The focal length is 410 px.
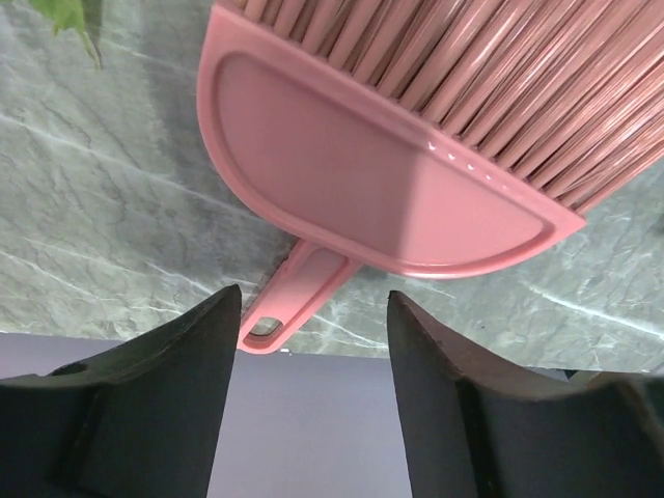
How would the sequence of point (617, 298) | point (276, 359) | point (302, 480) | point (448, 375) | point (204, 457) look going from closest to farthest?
point (448, 375)
point (204, 457)
point (617, 298)
point (302, 480)
point (276, 359)

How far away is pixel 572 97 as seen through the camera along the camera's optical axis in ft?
0.337

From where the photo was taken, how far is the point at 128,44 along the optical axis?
97 millimetres

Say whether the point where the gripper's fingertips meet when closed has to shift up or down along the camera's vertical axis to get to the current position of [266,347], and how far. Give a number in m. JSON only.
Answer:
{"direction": "down", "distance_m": 0.027}

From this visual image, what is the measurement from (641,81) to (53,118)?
0.156 metres

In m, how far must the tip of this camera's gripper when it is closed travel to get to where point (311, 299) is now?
0.015

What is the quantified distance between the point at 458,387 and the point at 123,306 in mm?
155

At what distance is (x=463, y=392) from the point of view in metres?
0.066

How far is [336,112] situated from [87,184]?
0.083 m

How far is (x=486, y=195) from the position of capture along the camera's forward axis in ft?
0.398

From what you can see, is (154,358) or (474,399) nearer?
(474,399)

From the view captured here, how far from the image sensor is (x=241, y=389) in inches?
8.98

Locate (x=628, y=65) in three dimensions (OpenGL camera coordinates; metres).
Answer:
(0.073, 0.045, -0.098)

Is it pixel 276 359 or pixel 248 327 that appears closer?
pixel 248 327

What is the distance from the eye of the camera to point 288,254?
0.496ft

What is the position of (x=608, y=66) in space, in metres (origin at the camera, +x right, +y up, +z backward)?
(0.068, 0.045, -0.098)

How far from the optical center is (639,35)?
0.094 metres

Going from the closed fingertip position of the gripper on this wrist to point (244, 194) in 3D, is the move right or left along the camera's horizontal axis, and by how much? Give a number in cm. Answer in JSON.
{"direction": "left", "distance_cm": 2.0}

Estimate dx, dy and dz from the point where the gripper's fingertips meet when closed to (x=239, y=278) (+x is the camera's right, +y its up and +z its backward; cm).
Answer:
(-3.0, 0.7, -1.2)

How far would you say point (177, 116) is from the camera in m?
0.111

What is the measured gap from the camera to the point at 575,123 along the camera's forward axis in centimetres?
10.6

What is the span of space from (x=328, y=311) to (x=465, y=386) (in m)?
0.114

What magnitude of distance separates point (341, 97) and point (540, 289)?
0.121m

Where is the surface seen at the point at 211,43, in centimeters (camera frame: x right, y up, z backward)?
(-2.7, 4.7, -9.0)

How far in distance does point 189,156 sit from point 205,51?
0.036 meters

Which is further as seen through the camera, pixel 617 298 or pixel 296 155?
pixel 617 298

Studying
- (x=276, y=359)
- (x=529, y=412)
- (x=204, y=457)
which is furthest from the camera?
(x=276, y=359)
